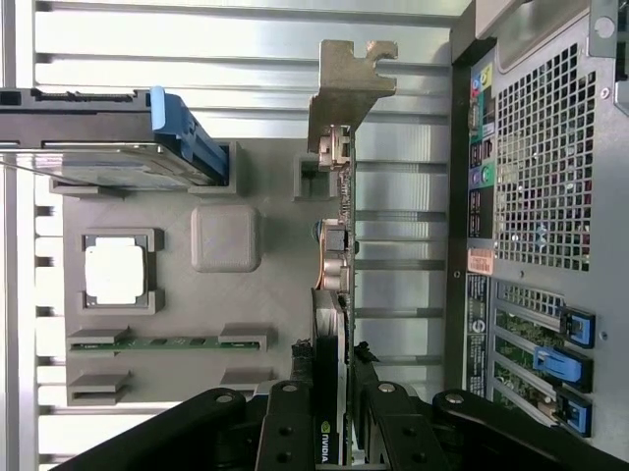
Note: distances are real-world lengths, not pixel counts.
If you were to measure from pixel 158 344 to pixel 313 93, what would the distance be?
0.747 feet

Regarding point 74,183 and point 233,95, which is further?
point 233,95

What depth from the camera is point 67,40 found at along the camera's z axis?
301mm

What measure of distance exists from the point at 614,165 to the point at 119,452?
0.661 ft

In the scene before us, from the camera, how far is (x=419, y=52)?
0.31 metres

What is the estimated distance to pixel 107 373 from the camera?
29.9 centimetres

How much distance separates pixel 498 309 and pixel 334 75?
238 millimetres

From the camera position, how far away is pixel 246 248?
0.16 meters

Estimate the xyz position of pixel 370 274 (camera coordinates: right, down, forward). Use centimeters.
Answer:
(4.6, 2.8, 31.6)

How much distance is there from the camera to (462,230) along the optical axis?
0.30 meters

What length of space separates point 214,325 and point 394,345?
147 millimetres

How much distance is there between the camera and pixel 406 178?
314 millimetres

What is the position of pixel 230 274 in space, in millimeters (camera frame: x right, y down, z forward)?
(-65, 27, 305)

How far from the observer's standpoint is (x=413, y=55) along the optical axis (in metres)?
0.31

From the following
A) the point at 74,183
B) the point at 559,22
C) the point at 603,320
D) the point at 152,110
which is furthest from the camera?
the point at 74,183

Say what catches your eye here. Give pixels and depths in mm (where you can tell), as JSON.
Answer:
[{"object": "holder", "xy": [233, 173], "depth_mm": 265}, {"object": "gpu", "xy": [346, 211]}]

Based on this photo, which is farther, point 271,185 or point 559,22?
point 271,185

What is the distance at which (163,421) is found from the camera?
0.287 ft
